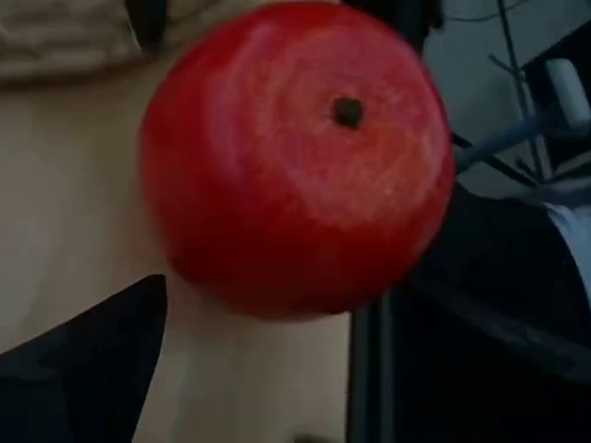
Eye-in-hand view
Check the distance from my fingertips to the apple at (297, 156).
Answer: 44 millimetres
